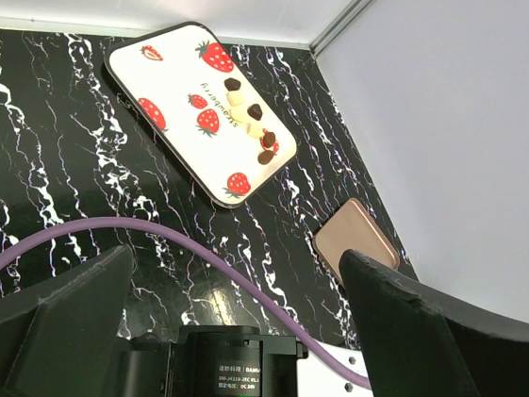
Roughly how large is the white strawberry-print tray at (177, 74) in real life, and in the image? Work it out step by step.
Physical size ≈ 35.3 cm
Opposite edges: (147, 36), (263, 183)
Size in pixels = sqrt((263 - 147)^2 + (183 - 36)^2) = 187 px
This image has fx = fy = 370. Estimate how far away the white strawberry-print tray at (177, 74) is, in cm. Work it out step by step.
Depth = focal length * physical size / size in pixels = 370 * 35.3 / 187 = 69.8 cm
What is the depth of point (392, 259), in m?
0.826
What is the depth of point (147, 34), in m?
0.690
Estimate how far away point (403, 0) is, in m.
0.809
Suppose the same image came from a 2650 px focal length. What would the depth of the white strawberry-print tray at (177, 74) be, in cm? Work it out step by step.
Depth = focal length * physical size / size in pixels = 2650 * 35.3 / 187 = 500.2 cm
